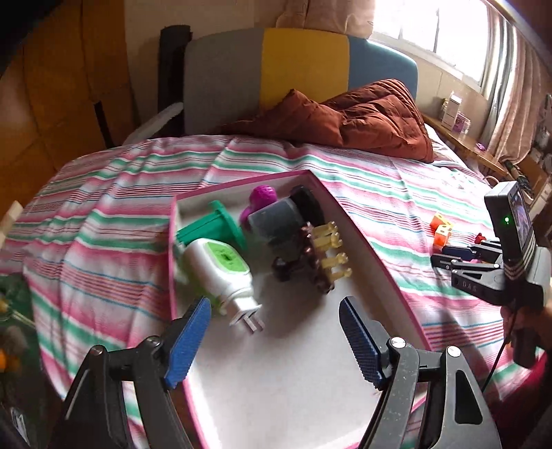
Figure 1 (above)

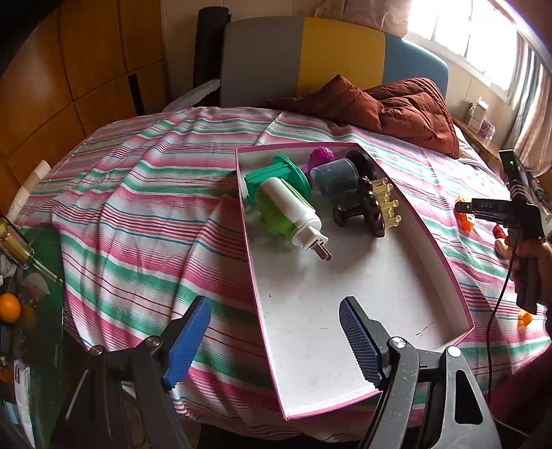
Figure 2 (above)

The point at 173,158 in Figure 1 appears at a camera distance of 36 centimeters.
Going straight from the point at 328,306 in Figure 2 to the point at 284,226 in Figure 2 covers 8 centimeters.
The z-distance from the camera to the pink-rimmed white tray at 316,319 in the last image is 16 centimeters.
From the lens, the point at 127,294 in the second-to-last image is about 19 centimeters away.
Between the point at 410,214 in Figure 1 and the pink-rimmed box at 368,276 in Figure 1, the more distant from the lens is the point at 410,214 in Figure 1.
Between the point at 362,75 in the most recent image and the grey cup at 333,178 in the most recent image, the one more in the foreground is the grey cup at 333,178 in the most recent image.
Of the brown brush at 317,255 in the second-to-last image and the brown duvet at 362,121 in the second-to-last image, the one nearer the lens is the brown brush.
